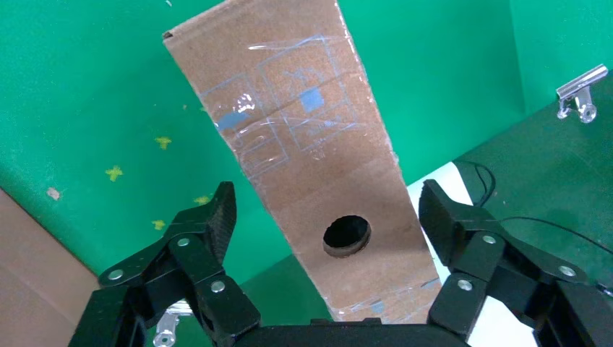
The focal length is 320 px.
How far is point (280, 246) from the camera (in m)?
0.392
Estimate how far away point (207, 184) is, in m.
0.328
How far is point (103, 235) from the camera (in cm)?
31.9
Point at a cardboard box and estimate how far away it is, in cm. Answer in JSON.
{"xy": [267, 58], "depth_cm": 10.0}
